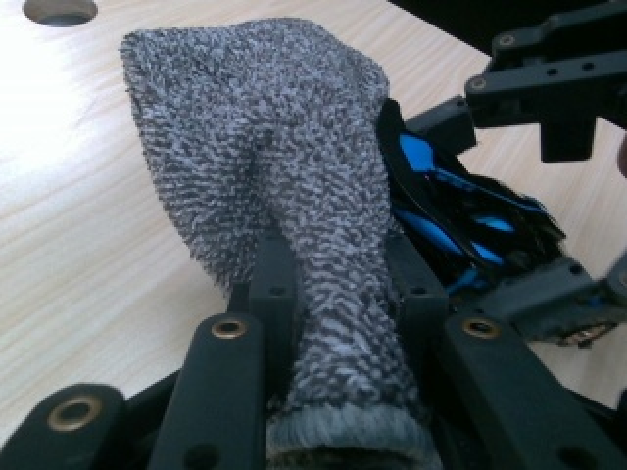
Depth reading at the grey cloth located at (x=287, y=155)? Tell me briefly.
About 9.8 cm from the camera.

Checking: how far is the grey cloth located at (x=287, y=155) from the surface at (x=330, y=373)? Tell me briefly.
Around 5.0 cm, point to point.

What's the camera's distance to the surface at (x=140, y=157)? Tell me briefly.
Maybe 23.8 cm.

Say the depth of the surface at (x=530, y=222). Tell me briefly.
That's 14.3 cm.

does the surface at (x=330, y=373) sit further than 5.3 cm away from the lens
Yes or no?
Yes.

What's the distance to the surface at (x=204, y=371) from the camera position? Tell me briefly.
6.0 cm from the camera.

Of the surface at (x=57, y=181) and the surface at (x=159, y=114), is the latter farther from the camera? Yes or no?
No.

